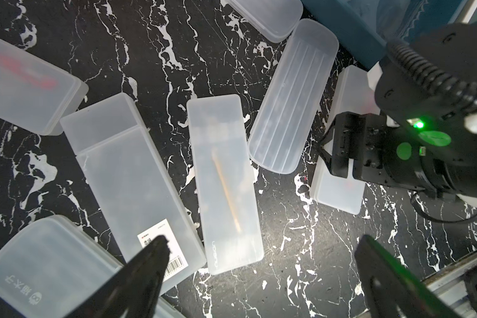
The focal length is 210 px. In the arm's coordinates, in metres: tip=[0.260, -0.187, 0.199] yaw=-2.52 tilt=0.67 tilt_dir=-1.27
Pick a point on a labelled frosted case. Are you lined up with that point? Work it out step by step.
Labelled frosted case: at (225, 177)
Where the gripper would land, going straight down: (231, 194)
Gap right in the picture ~ -0.007 m
Gap up in the picture ~ 0.019 m
Picture right, in the arm's axes = (cos(yaw), sin(yaw)) = (cos(-2.52), sin(-2.52)) = (-0.813, -0.582)
Picture up, in the arm's axes = (-sin(yaw), cos(yaw)) = (0.582, -0.813)
Move = gap right * picture right + gap up * picture up = -0.007 * (-0.813, -0.582) + 0.019 * (0.582, -0.813) = (0.017, -0.011) m
Goal = tip + move = (0.260, -0.187) + (0.017, -0.011) = (0.277, -0.198) m
Distance to move = sqrt(0.017**2 + (-0.011)**2) = 0.02025 m
Lined up (within 0.02 m)? 0.02025 >= 0.02, so no
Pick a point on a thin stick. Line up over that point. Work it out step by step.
Thin stick: at (214, 157)
Where the gripper would land, going straight down: (231, 194)
Gap right in the picture ~ -0.021 m
Gap up in the picture ~ 0.042 m
Picture right, in the arm's axes = (cos(yaw), sin(yaw)) = (cos(-2.52), sin(-2.52)) = (-0.813, -0.582)
Picture up, in the arm's axes = (-sin(yaw), cos(yaw)) = (0.582, -0.813)
Move = gap right * picture right + gap up * picture up = -0.021 * (-0.813, -0.582) + 0.042 * (0.582, -0.813) = (0.042, -0.022) m
Goal = tip + move = (0.260, -0.187) + (0.042, -0.022) = (0.302, -0.209) m
Distance to move = sqrt(0.042**2 + (-0.022)**2) = 0.047 m
Lined up already (within 0.02 m)? 0.047 >= 0.02, so no
